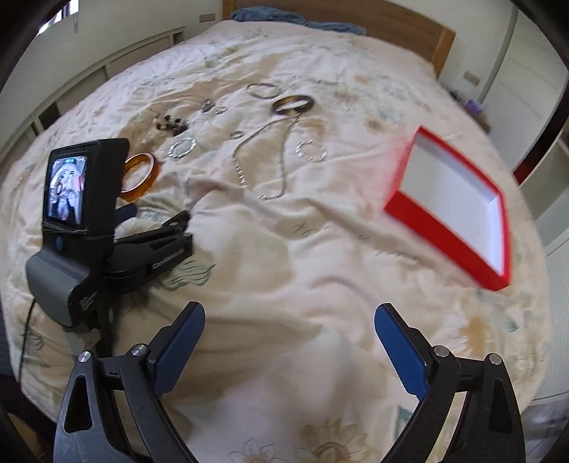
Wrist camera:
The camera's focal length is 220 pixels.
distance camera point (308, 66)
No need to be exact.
48 cm
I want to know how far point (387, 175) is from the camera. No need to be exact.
26 cm
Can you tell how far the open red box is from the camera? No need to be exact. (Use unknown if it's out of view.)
27 cm
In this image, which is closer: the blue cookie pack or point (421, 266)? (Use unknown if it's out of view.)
unknown
